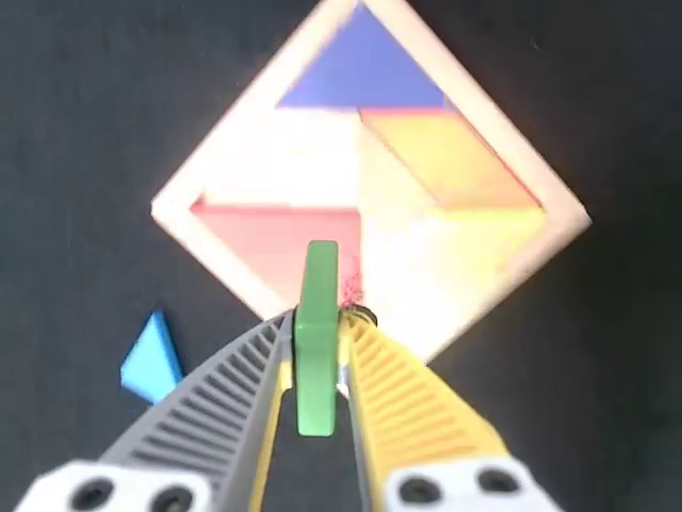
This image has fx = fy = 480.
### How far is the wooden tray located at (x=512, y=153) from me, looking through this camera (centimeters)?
18.1 centimeters

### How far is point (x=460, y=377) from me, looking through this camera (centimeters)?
21.1 centimeters

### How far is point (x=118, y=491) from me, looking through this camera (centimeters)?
7.0 centimeters

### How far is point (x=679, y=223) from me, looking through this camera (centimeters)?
18.3 centimeters

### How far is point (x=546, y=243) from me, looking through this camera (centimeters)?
18.9 centimeters

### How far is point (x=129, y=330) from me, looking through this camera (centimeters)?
22.5 centimeters

